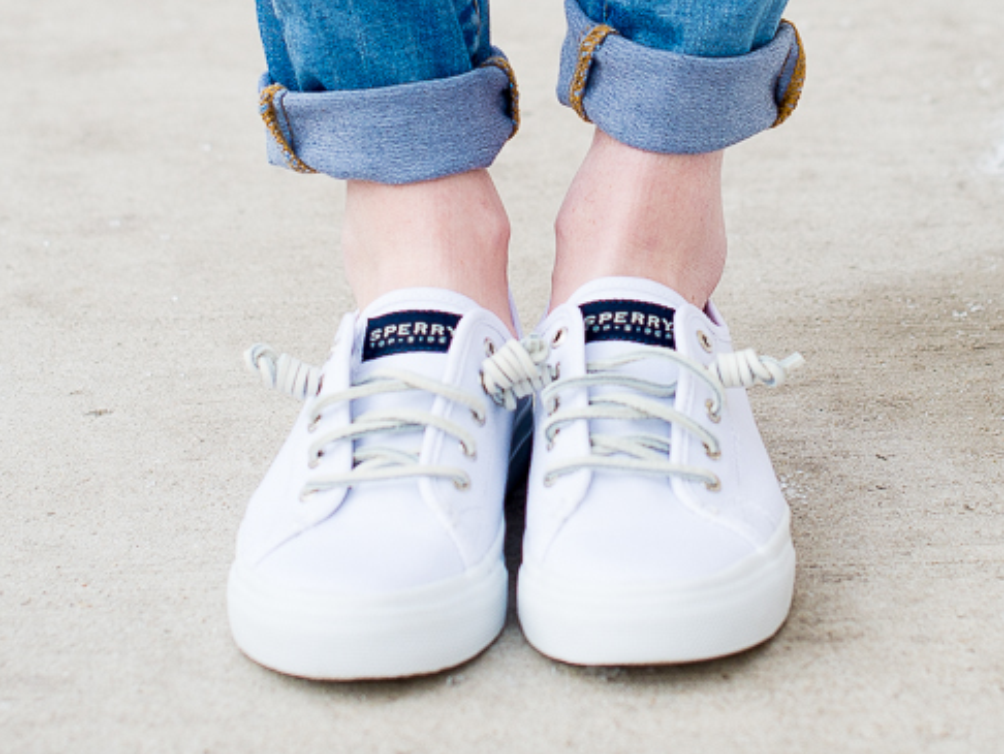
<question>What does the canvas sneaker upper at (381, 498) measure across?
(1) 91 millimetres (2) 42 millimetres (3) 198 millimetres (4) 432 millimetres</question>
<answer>(1) 91 millimetres</answer>
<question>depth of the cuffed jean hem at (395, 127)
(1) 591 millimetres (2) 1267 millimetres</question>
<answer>(2) 1267 millimetres</answer>
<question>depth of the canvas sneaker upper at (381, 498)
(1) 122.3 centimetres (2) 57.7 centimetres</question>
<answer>(1) 122.3 centimetres</answer>
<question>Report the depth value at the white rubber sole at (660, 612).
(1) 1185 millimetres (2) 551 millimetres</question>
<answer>(1) 1185 millimetres</answer>
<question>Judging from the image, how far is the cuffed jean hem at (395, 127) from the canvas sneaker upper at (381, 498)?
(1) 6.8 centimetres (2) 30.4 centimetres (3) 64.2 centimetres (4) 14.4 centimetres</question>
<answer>(4) 14.4 centimetres</answer>
